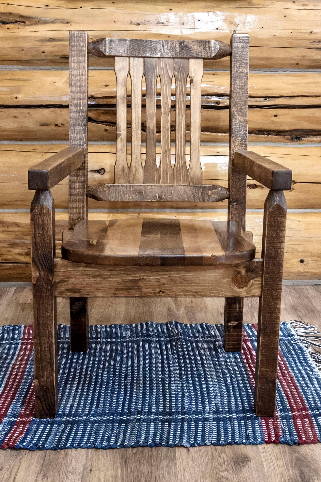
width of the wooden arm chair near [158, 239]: 0.68 meters
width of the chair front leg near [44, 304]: 0.05 meters
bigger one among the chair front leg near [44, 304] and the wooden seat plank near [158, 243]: the chair front leg
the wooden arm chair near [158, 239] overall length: 1.04 meters
